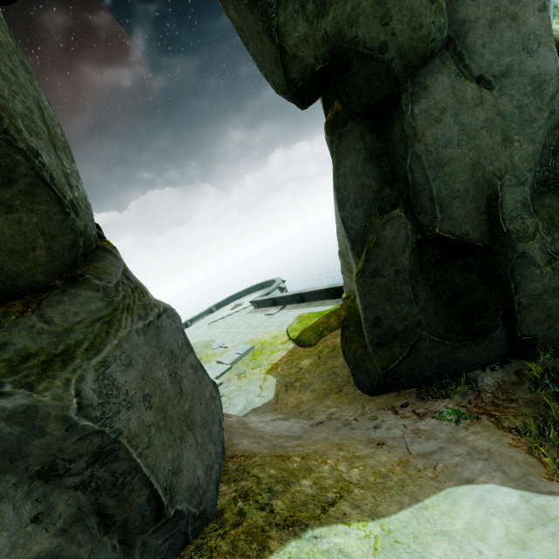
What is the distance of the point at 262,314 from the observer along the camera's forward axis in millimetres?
23828

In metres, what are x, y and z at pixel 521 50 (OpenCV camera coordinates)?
(4.17, -3.94, 4.80)

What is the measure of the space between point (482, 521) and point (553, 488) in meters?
1.19

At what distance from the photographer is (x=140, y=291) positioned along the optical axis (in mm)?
3082

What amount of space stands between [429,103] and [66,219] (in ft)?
18.9

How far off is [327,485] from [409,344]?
134 inches

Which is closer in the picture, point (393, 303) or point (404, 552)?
point (404, 552)

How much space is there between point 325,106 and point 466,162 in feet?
14.5

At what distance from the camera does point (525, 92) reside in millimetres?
4848

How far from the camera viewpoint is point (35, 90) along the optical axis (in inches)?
111

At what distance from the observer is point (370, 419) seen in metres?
5.87

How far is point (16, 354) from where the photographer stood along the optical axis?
187 centimetres

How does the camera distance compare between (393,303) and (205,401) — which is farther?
(393,303)

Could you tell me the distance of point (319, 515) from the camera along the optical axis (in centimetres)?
298

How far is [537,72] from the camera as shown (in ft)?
15.8

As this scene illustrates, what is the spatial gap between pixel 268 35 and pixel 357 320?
676cm

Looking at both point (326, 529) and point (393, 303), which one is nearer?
point (326, 529)

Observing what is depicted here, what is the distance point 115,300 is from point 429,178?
5418mm

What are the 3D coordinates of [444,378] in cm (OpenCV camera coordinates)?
(378, 227, 641)

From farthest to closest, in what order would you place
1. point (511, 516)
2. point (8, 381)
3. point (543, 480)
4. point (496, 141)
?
point (496, 141) > point (543, 480) > point (511, 516) > point (8, 381)

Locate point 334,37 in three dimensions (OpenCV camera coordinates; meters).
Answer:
(0.94, -4.15, 4.81)

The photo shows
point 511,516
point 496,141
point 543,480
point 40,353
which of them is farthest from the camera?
point 496,141

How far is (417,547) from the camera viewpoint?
2.69 meters
